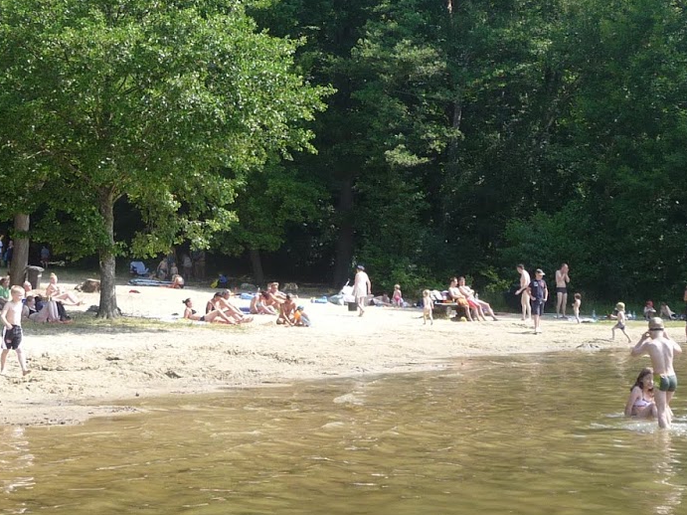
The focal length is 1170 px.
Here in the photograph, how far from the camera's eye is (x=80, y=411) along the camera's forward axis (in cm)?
1544

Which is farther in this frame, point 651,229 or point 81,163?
point 651,229

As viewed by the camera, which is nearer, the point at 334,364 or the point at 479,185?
the point at 334,364

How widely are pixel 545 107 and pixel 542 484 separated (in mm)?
36590

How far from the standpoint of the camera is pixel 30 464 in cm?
1166

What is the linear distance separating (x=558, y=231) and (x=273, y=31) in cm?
1356

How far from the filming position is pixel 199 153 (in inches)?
1017

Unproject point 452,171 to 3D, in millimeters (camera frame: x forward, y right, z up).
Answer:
(46233, 4214, 3372)

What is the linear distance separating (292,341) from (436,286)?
57.8ft

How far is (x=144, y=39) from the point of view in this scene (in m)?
25.2

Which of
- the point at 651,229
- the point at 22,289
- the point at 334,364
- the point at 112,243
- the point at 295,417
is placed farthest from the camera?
the point at 651,229

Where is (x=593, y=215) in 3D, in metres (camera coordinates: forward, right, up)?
(43.14, 8.88, 1.55)

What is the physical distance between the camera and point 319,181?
153 ft

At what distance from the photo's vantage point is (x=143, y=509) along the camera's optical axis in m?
9.71

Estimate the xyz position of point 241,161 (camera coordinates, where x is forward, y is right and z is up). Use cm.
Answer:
(2711, -239, 224)

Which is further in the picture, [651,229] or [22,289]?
[651,229]

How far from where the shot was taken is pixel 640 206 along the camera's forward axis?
41.6 meters

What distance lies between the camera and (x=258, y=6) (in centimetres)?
3815

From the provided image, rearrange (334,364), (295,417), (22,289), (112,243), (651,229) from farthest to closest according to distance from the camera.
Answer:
1. (651,229)
2. (112,243)
3. (334,364)
4. (22,289)
5. (295,417)

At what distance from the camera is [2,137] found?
25.7 m

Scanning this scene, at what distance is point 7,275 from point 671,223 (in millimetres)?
22440

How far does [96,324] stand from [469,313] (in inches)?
479

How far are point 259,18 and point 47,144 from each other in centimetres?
2084
